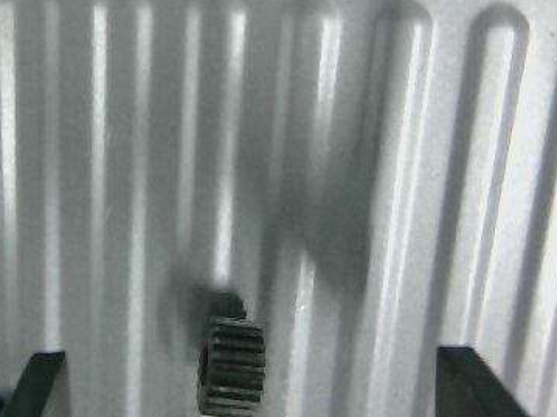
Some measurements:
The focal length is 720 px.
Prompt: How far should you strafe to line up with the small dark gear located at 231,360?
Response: Left by 0.4cm.

